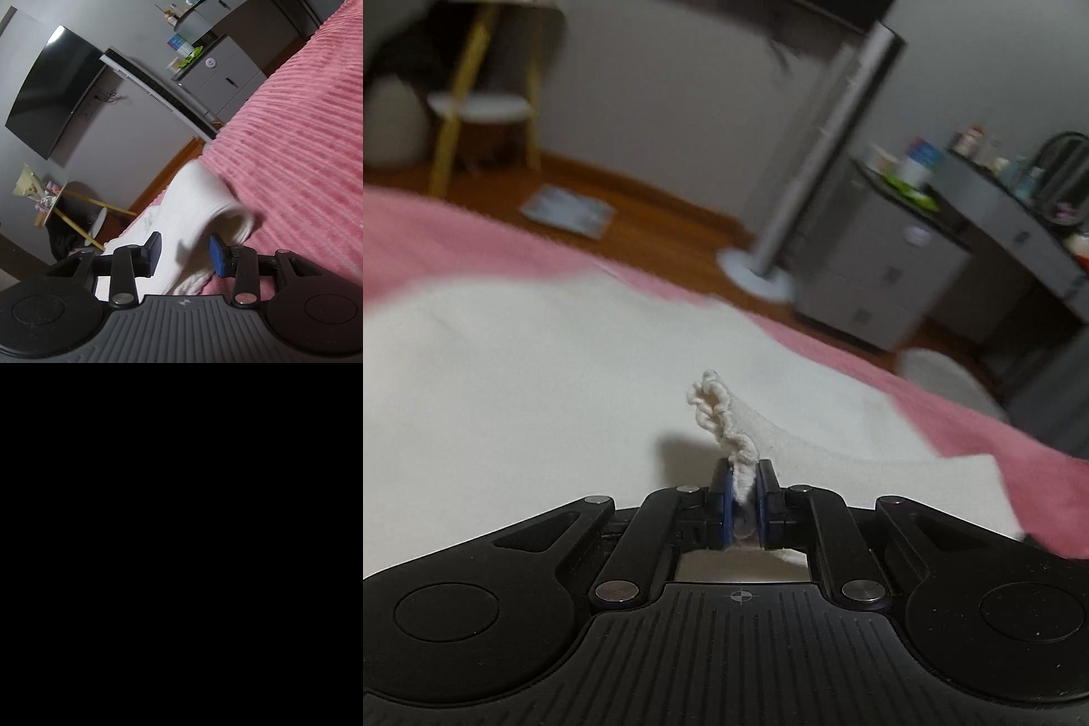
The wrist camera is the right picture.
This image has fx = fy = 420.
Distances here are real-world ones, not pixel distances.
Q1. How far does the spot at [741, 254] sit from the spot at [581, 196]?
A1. My estimate is 64 centimeters.

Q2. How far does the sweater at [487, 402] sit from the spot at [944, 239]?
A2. My estimate is 127 centimeters.

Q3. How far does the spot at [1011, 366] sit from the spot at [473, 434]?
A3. My estimate is 207 centimeters.

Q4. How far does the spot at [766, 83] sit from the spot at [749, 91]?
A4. My estimate is 7 centimeters.

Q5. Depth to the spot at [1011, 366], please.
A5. Approximately 165 centimeters.

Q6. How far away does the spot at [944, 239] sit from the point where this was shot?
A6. 111 centimeters from the camera.

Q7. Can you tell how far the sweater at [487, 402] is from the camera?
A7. 21 centimeters from the camera.

